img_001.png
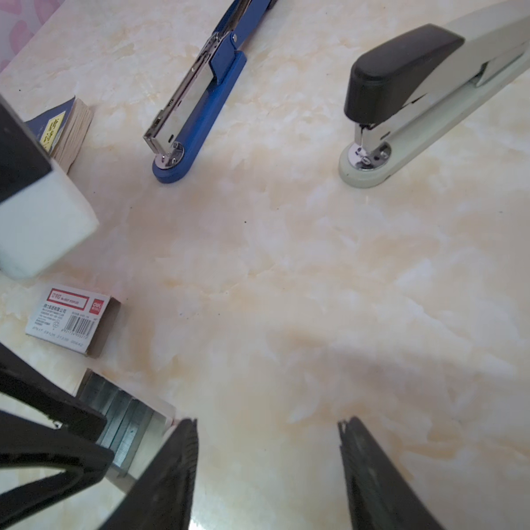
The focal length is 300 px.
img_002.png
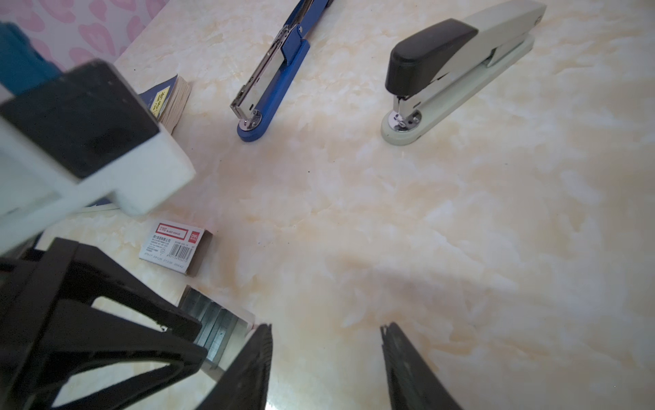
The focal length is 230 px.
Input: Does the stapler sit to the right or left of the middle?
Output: right
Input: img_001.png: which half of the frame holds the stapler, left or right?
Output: right
